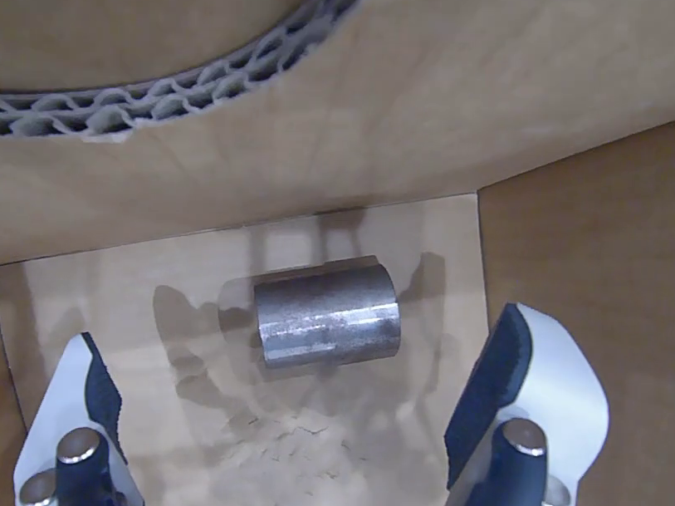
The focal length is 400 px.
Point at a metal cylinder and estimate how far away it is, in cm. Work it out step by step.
Pixel: (331, 312)
Endpoints: (258, 326), (397, 303)
Span in the image = √((397 - 258)² + (326 - 303)²) = 141 px
Actual span ≈ 5.1 cm
Depth = focal length × actual span / span in the image = 400 × 5.1 / 141 = 14.5 cm
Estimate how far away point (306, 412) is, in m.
0.186
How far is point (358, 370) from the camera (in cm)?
18.5
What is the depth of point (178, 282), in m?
0.175
